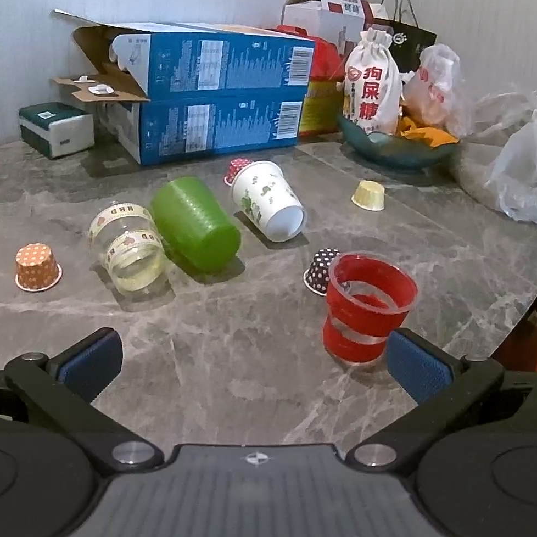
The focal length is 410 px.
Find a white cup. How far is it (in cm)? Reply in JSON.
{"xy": [260, 191], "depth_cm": 44.0}
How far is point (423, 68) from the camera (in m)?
0.617
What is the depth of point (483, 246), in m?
0.497
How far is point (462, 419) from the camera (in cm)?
6.9
